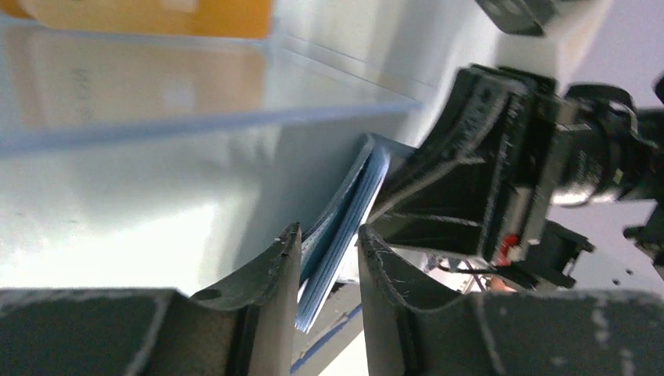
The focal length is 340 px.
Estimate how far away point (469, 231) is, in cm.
19.6
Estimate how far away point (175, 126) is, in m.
0.105
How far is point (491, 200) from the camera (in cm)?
17.9
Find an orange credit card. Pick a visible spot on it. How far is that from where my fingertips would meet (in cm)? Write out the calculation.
Where the fingertips would meet: pixel (330, 231), depth ≈ 14.9 cm
Orange credit card: pixel (231, 19), depth ≈ 9.1 cm
Ahead = object depth - fingertip depth = 9.1 - 14.9 = -5.8 cm
Right of the fingertips ≈ -2.6 cm
Down from the fingertips ≈ -6.5 cm
Straight-line distance = √(ahead² + right² + down²) = √((-5.8)² + (-2.6)² + (-6.5)²) = 9.1 cm
